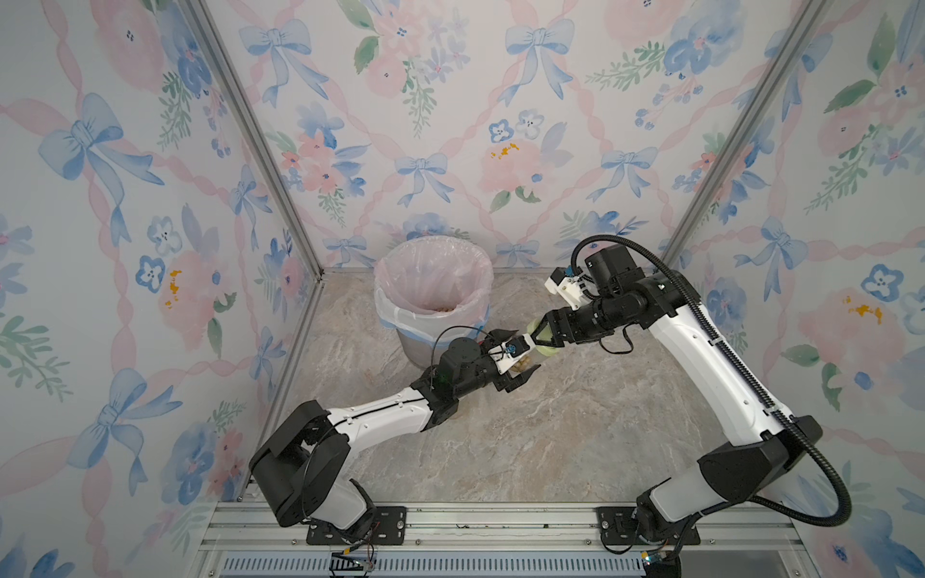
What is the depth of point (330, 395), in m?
0.95
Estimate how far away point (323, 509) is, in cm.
53.8
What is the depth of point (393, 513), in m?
0.77
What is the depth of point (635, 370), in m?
1.00
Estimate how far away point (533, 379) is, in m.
0.98
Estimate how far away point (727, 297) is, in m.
0.96
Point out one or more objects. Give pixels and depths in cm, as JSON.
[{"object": "aluminium base rail", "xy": [482, 542], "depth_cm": 76.0}]
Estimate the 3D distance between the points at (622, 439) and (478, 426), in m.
0.35
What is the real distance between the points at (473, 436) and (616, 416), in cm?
36.7
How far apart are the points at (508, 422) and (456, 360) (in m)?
0.37
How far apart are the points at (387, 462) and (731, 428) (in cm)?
68.6
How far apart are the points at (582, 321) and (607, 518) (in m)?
0.45
